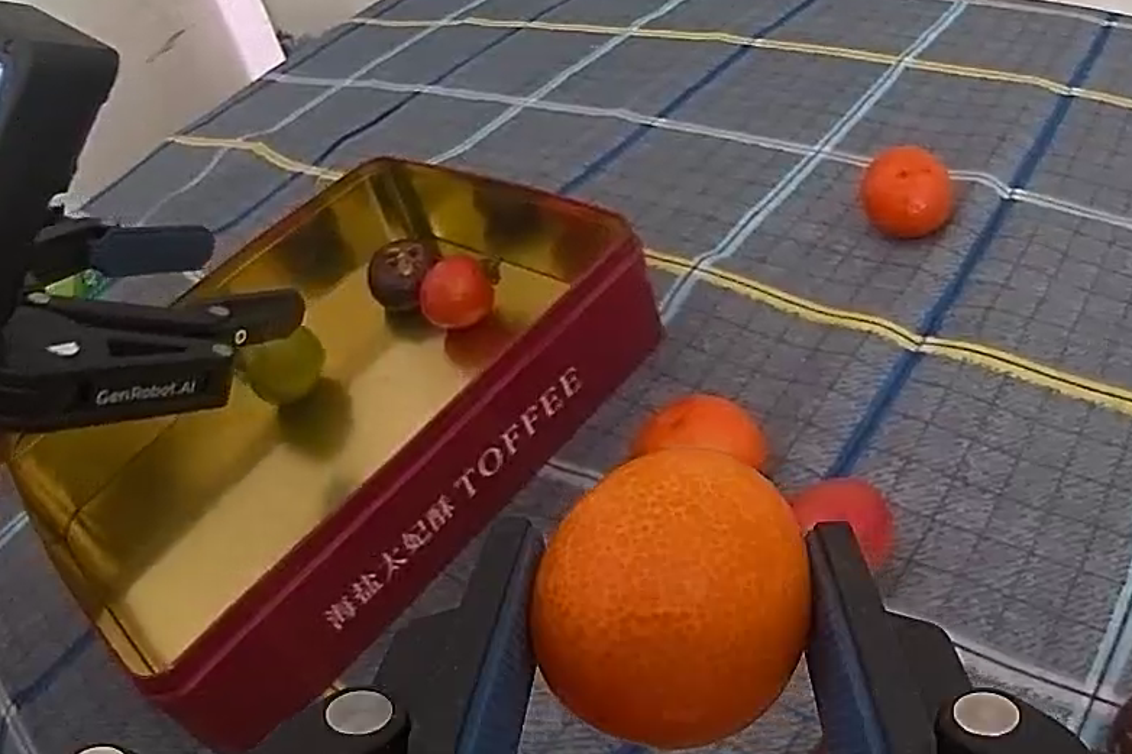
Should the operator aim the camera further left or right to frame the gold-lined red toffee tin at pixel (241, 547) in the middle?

left

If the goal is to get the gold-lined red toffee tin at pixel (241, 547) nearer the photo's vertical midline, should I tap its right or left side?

left

